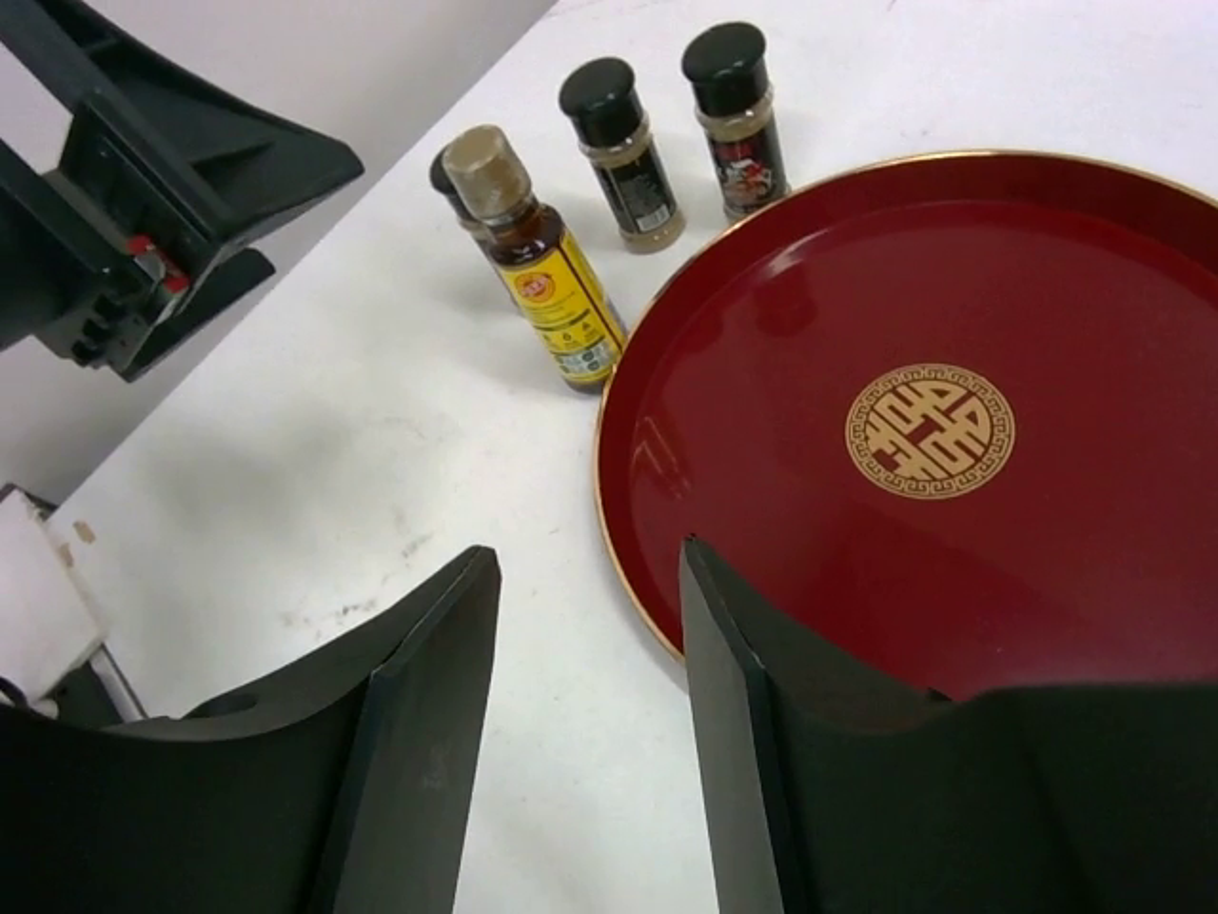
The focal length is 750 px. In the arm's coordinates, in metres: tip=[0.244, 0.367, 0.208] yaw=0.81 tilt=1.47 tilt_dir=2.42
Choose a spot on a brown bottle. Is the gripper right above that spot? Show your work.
Brown bottle: at (543, 267)
Spot straight below the gripper: (759, 758)
Offset right in the picture ≈ -0.057 m
Offset up in the picture ≈ 0.197 m
Picture right, in the arm's axes = (cos(yaw), sin(yaw)) = (cos(0.81), sin(0.81)) = (0.689, 0.724)
Picture up, in the arm's axes = (-sin(yaw), cos(yaw)) = (-0.724, 0.689)
Move = offset right * picture right + offset up * picture up = -0.057 * (0.689, 0.724) + 0.197 * (-0.724, 0.689) = (-0.182, 0.094) m
Target = tip + move = (0.244, 0.367) + (-0.182, 0.094) = (0.062, 0.461) m
Length of the move = sqrt((-0.182)^2 + 0.094^2) = 0.205 m
Lined up (within 0.02 m)? 0.205 >= 0.02, so no
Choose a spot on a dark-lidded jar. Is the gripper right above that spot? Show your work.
Dark-lidded jar: at (598, 96)
Spot straight below the gripper: (759, 758)
Offset right in the picture ≈ -0.025 m
Offset up in the picture ≈ 0.293 m
Picture right, in the arm's axes = (cos(yaw), sin(yaw)) = (cos(0.81), sin(0.81)) = (0.689, 0.724)
Picture up, in the arm's axes = (-sin(yaw), cos(yaw)) = (-0.724, 0.689)
Move = offset right * picture right + offset up * picture up = -0.025 * (0.689, 0.724) + 0.293 * (-0.724, 0.689) = (-0.229, 0.184) m
Target = tip + move = (0.244, 0.367) + (-0.229, 0.184) = (0.015, 0.551) m
Length of the move = sqrt((-0.229)^2 + 0.184^2) = 0.294 m
Lined up (within 0.02 m)? 0.294 >= 0.02, so no
